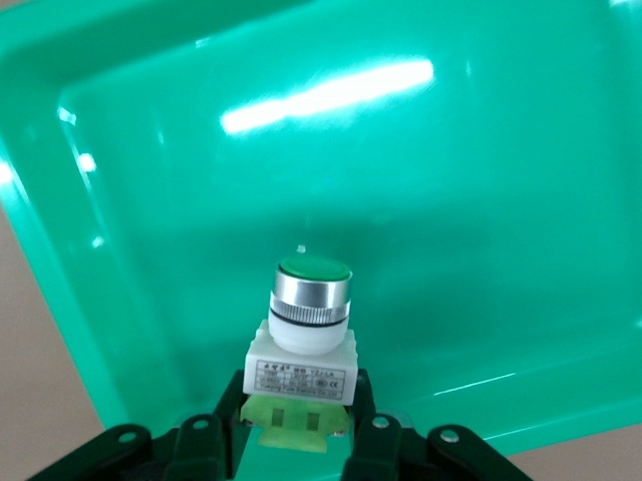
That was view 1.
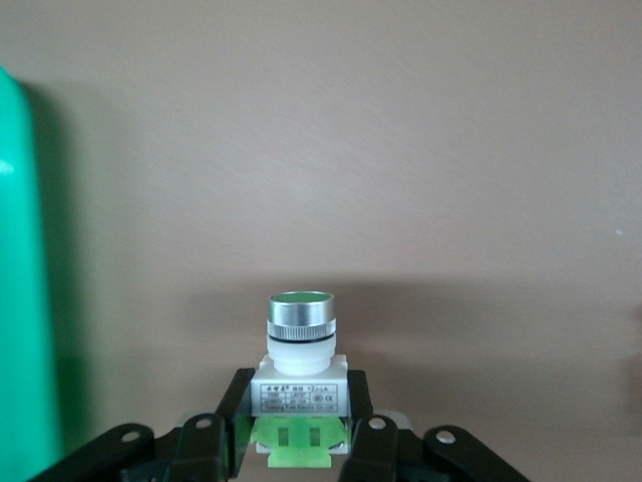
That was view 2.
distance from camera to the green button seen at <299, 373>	0.148 metres
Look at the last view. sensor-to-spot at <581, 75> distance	0.208 metres
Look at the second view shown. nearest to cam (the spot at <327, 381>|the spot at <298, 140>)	The spot at <327, 381>
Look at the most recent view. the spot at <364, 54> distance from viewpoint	0.210 metres
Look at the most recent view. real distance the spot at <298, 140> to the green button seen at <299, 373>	0.124 metres
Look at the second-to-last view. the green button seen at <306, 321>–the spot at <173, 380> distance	0.135 metres
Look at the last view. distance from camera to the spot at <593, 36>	0.207 metres
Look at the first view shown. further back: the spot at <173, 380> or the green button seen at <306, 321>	The spot at <173, 380>
